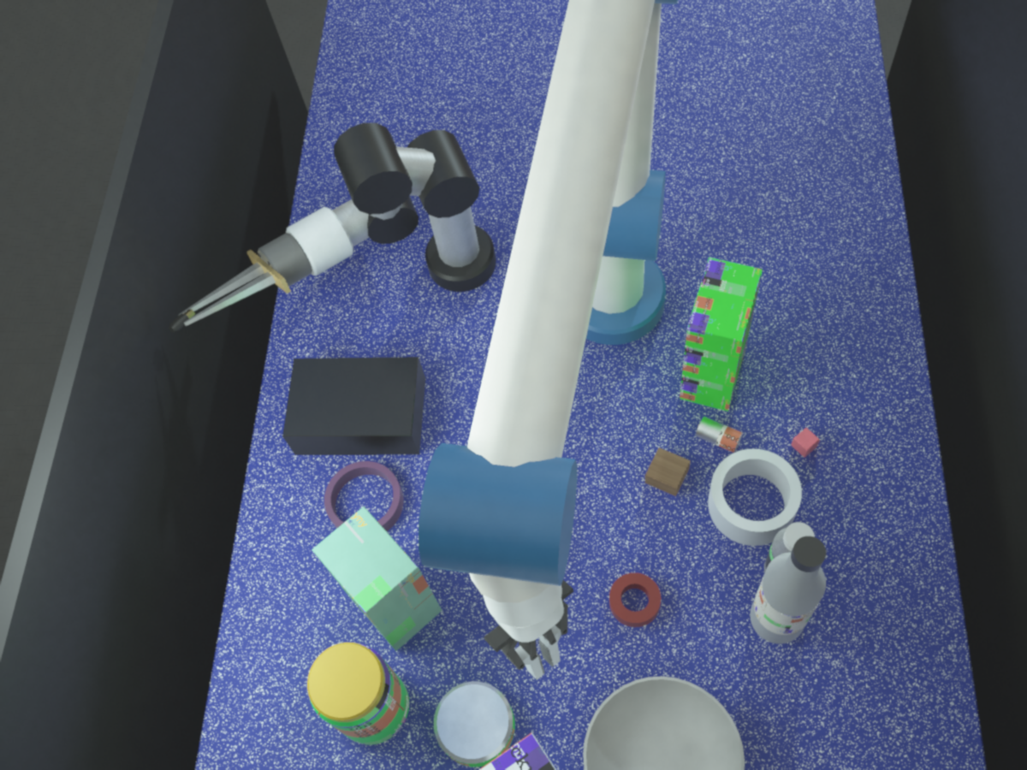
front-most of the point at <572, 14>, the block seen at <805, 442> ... point at <572, 14>
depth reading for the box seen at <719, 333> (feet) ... 3.8
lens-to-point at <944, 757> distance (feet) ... 3.7
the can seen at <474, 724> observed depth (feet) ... 3.7
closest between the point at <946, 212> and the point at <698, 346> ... point at <698, 346>
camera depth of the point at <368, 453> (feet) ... 4.4
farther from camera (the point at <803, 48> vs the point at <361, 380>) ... point at <803, 48>
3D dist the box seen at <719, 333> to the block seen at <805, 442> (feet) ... 0.7
